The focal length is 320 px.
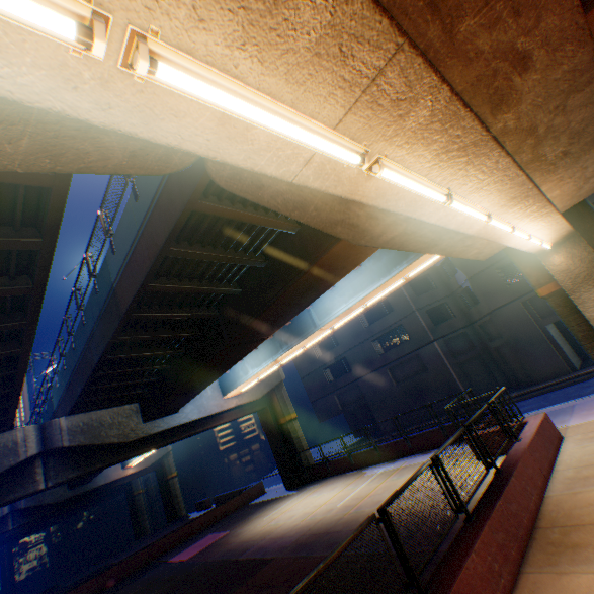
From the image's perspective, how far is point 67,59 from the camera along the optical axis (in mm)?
1736

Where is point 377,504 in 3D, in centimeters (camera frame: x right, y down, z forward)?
(323, 832, 1305)

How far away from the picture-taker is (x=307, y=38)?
2163 mm

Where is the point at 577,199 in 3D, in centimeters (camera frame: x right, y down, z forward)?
(958, -332, 1118)

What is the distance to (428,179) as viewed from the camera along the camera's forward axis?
4.50 meters

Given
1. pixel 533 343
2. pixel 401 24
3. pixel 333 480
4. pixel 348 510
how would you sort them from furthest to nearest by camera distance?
pixel 533 343
pixel 333 480
pixel 348 510
pixel 401 24

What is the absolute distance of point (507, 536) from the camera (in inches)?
258

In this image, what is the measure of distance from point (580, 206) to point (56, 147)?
1678 centimetres

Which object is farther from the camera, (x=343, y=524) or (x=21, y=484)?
(x=21, y=484)

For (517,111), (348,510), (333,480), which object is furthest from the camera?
(333,480)

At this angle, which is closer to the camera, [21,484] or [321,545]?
[321,545]

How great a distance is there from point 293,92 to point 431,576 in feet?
24.0

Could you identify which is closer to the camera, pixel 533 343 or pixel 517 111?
pixel 517 111

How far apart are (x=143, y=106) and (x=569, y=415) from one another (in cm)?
1750

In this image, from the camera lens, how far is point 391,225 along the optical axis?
683 centimetres

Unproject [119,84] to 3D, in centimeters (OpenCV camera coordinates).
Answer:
(-107, -129, 194)

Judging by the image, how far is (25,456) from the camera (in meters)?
15.0

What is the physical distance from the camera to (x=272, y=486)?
103 ft

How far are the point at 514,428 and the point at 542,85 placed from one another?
10.3 meters

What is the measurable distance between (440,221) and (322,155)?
3729 millimetres

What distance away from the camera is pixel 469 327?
28235 mm

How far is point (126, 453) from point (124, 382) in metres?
5.76

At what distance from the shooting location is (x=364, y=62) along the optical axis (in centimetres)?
249
